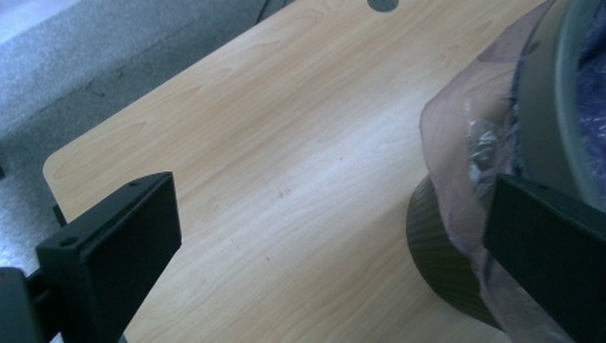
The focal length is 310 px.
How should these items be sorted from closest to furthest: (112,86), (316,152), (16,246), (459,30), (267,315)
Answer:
(267,315), (316,152), (459,30), (16,246), (112,86)

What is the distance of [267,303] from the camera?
360mm

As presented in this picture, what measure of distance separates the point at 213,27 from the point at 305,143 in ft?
3.460

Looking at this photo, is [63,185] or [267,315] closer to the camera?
[267,315]

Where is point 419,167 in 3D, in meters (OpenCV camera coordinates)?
(0.150, -0.005, 0.398)

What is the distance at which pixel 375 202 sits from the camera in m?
0.388

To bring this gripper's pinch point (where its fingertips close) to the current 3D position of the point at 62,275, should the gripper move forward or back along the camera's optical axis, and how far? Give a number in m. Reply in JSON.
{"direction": "back", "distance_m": 0.057}

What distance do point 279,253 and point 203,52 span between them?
3.525ft

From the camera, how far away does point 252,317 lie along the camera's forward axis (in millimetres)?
356

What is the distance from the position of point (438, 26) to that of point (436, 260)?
0.351m

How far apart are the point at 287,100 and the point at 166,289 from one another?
0.286m

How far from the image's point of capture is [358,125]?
0.419 metres

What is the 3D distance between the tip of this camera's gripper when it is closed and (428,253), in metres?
0.244

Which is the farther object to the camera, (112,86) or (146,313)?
(112,86)

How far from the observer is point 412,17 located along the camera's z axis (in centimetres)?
46.6

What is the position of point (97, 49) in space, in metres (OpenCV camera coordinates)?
(-0.823, -0.491, 1.233)

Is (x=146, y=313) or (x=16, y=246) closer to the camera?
(x=146, y=313)

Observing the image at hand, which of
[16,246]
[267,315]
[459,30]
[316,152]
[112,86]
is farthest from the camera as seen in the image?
[112,86]

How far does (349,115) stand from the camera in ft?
1.391

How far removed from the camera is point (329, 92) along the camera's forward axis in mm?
435

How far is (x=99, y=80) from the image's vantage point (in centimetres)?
119.0

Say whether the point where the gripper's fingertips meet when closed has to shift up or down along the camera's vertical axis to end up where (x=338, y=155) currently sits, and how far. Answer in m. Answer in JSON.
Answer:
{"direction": "up", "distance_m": 0.029}

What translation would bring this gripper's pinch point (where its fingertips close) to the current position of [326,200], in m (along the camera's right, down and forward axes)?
(0.020, 0.029, 0.278)

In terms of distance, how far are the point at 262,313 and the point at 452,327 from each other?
8.44 inches

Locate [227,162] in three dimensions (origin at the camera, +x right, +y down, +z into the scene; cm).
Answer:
(-9.9, -1.3, 41.1)

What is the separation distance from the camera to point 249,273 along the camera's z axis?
0.370 metres

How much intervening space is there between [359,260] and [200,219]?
0.665 ft
